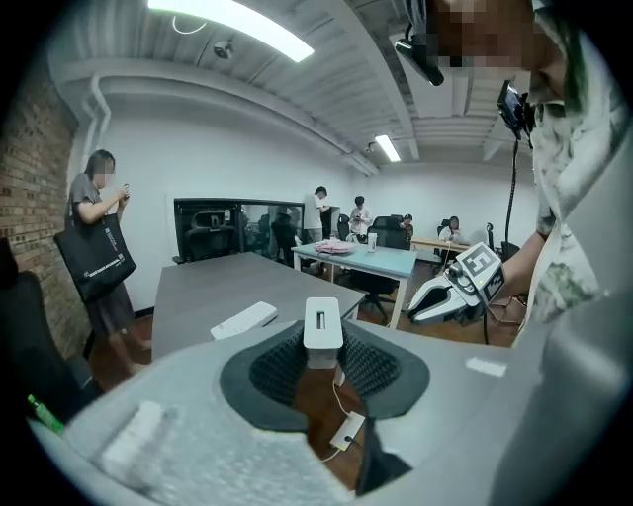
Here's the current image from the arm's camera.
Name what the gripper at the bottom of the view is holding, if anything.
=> A small white block with a slot
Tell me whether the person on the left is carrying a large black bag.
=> Yes, a large black bag hangs from that person's shoulder.
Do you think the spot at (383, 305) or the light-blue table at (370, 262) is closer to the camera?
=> The light-blue table at (370, 262) is closer.
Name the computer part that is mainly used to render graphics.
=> The graphics card (GPU)
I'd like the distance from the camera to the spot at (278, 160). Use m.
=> Roughly 2.11 m from the viewpoint.
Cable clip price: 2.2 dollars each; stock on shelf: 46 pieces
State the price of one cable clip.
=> 2.2 dollars
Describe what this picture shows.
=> A wide-angle view from a gripper shows an office-like room with tables, chairs and several people, one of them close by on the right with another gripper device.
